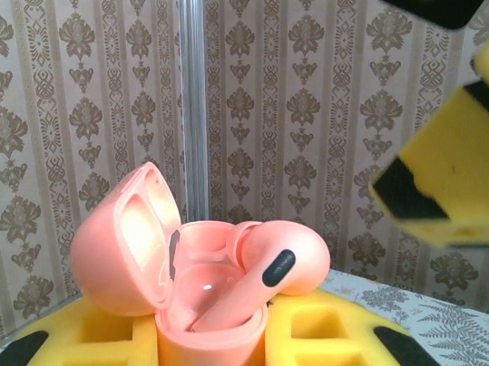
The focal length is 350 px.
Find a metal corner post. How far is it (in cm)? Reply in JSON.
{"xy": [187, 5], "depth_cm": 76.3}
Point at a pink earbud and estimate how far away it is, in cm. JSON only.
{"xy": [284, 257], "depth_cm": 6.5}
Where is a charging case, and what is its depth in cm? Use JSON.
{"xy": [122, 239], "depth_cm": 5.6}
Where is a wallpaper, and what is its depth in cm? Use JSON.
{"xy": [46, 76], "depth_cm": 54.1}
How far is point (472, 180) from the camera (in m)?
0.105
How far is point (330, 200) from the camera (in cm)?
70.2
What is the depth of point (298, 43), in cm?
67.0
